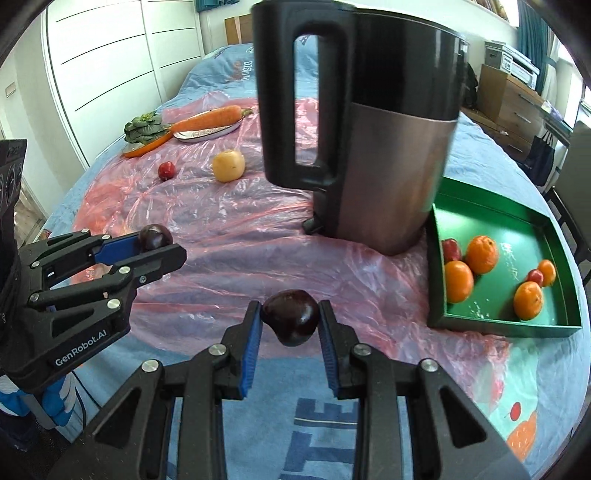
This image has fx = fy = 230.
Distance from pixel (250, 236) to pixel (247, 319), in inches? -> 6.3
How far apart are pixel (331, 187) and pixel (220, 80) in real space, point to point, in inches? -> 46.0
What's the range from the camera to pixel (250, 236), in inches? -> 9.9
From the camera's viewpoint, is pixel (247, 319) closer in than pixel (376, 163)? Return a boolean. -> True
Tell me which of pixel (160, 349) and pixel (220, 80) is more distant from the lens. -> pixel (220, 80)
What depth does the camera see pixel (309, 85) at, in inches? -> 27.6
